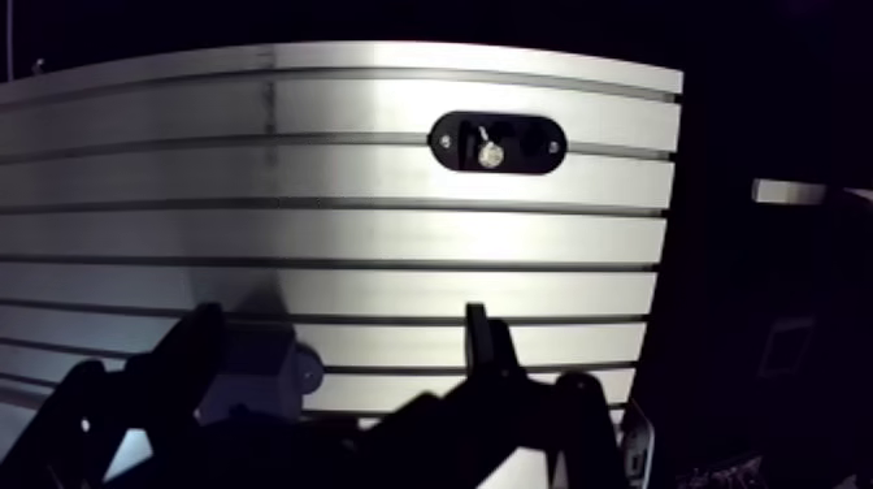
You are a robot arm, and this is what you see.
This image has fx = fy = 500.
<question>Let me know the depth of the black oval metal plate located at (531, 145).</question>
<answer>36.0 centimeters</answer>
